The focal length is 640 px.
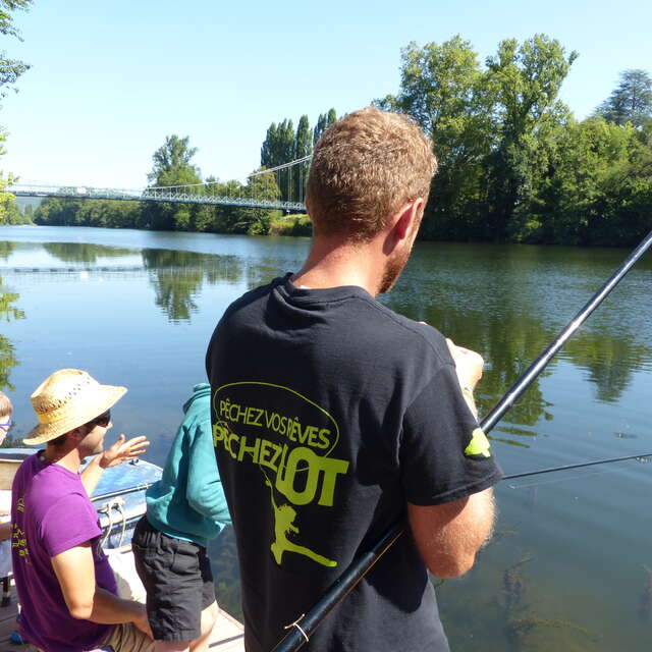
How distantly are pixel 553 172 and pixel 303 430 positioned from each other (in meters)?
54.8

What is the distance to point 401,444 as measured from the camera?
1.13 meters

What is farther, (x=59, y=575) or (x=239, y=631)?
(x=239, y=631)

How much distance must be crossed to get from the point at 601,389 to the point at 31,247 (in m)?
47.1

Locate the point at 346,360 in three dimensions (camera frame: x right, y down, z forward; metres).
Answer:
(0.04, 0.06, 1.14)

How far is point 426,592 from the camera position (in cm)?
134

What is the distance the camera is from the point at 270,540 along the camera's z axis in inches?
52.9

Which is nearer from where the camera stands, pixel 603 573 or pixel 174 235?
pixel 603 573

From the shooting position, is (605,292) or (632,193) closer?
(605,292)

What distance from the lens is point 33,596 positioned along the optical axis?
2264mm

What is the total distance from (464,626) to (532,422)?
14.3 feet

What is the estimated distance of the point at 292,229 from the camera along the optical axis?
71.4 meters

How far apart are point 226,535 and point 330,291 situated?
465 centimetres

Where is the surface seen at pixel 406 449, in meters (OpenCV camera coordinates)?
(0.14, 0.22, 1.13)

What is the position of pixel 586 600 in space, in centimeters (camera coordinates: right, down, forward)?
(191, 202, 467)

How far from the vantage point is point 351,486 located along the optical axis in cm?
118

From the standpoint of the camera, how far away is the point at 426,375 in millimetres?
1109

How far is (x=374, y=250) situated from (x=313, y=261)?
0.43 ft

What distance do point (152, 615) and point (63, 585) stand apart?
1.45ft

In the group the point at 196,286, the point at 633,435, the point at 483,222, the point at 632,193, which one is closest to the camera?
the point at 633,435

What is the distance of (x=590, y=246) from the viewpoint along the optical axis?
46.0 meters

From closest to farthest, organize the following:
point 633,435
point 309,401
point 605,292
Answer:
point 309,401
point 605,292
point 633,435

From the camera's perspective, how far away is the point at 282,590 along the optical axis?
1334 millimetres
